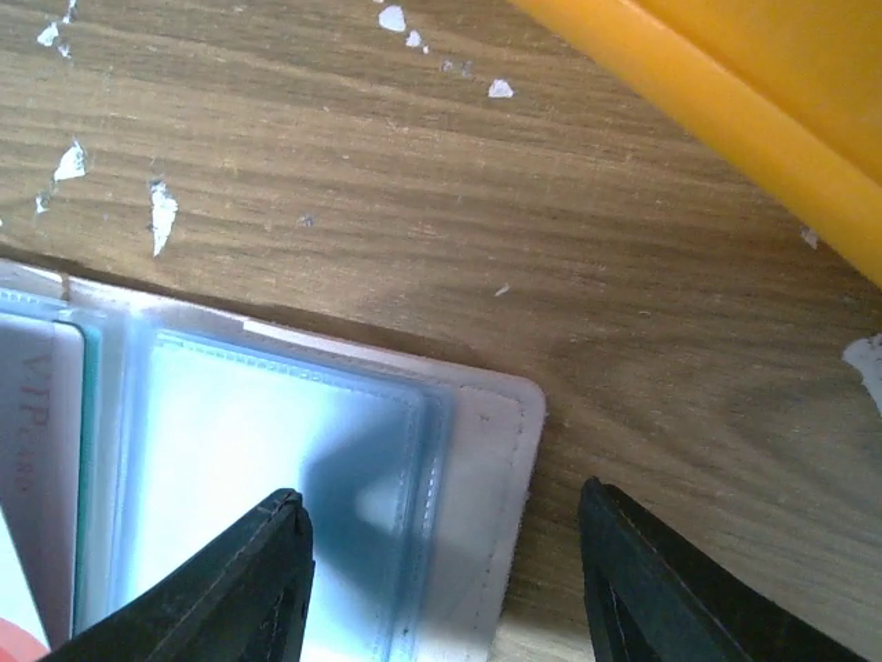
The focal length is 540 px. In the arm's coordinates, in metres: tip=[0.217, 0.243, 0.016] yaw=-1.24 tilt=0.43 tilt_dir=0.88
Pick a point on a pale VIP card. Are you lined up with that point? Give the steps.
Pale VIP card: at (42, 352)
Spot straight below the gripper: (448, 514)
Error right in the picture ≈ -0.080 m
Error up in the picture ≈ 0.029 m
Picture right, in the arm's axes = (cos(yaw), sin(yaw)) = (cos(-1.24), sin(-1.24)) = (0.325, -0.946)
Picture up, in the arm's axes = (-sin(yaw), cos(yaw)) = (0.946, 0.325)
Move = error right · picture right + error up · picture up = -0.080 · (0.325, -0.946) + 0.029 · (0.946, 0.325) = (0.001, 0.085) m
Target = tip + move = (0.217, 0.243) + (0.001, 0.085) = (0.218, 0.328) m
Distance to move = √(0.001² + 0.085²) = 0.085 m
Lined up (within 0.02 m)? 0.085 ≥ 0.02, so no
